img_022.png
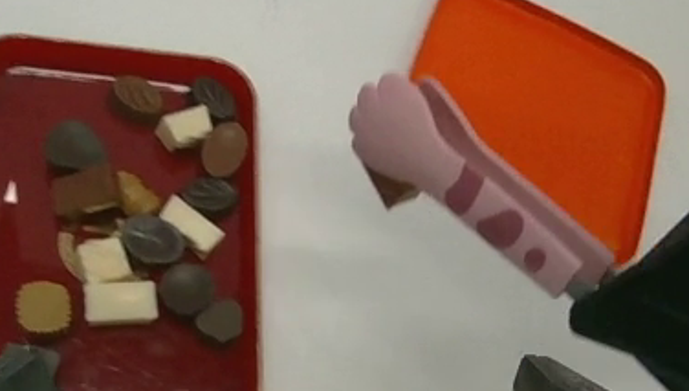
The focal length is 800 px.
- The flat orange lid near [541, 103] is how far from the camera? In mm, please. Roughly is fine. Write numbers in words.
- five hundred eighty-two millimetres
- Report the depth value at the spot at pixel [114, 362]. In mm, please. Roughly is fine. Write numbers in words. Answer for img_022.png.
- four hundred ten millimetres
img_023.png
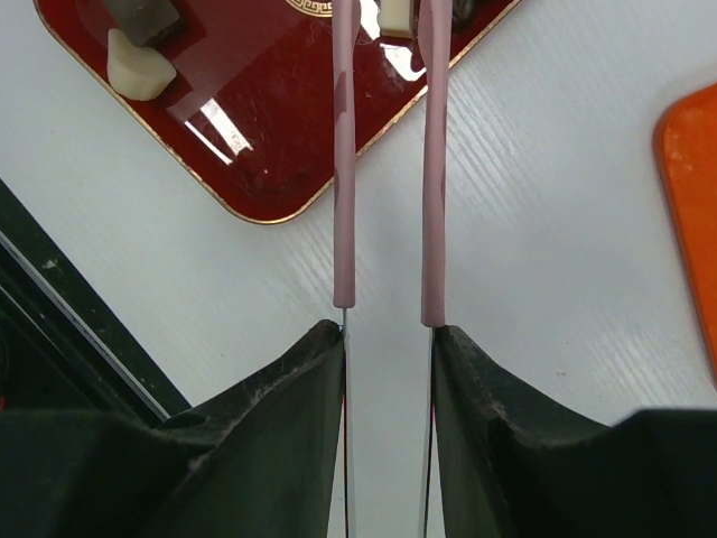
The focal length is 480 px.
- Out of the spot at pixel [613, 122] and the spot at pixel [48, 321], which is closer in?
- the spot at pixel [613, 122]
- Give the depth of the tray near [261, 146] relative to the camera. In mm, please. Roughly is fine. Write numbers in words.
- two hundred fifty-seven millimetres
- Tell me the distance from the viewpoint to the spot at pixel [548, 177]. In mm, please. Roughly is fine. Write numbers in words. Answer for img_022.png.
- five hundred fifty-five millimetres
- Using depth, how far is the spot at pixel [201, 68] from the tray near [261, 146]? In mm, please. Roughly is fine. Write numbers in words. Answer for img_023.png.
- forty-eight millimetres
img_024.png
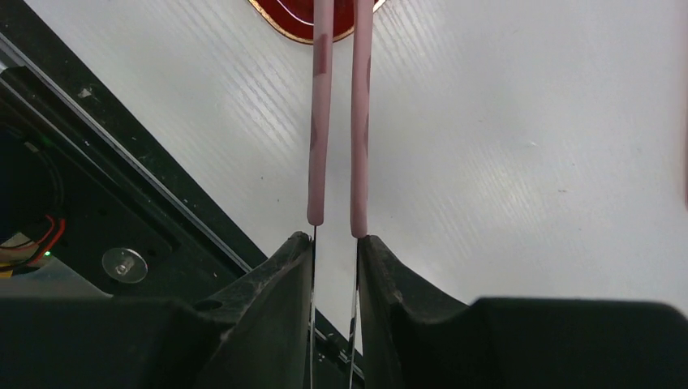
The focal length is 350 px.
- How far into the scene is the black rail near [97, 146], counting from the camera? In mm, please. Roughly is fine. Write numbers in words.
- two hundred fourteen millimetres
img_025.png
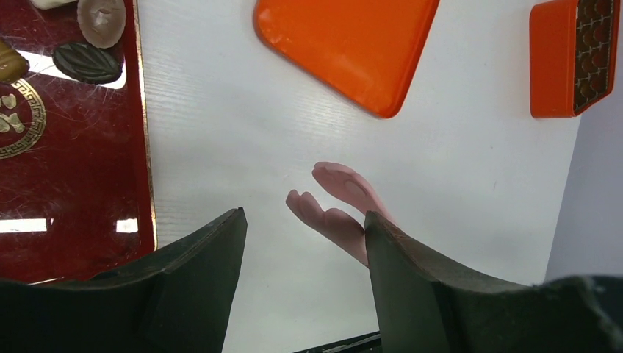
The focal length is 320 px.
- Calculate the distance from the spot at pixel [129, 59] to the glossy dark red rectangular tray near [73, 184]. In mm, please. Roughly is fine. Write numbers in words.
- ninety-two millimetres
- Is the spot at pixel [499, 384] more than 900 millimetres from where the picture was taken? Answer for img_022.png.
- nope
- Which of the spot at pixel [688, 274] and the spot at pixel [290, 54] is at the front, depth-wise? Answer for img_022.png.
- the spot at pixel [688, 274]
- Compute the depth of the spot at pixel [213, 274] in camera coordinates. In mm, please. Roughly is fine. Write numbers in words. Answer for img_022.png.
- four hundred forty-seven millimetres
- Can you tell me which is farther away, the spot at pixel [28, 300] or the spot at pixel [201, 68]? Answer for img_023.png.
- the spot at pixel [28, 300]
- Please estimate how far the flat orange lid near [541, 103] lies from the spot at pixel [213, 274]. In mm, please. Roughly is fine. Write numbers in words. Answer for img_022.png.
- two hundred seventy-five millimetres
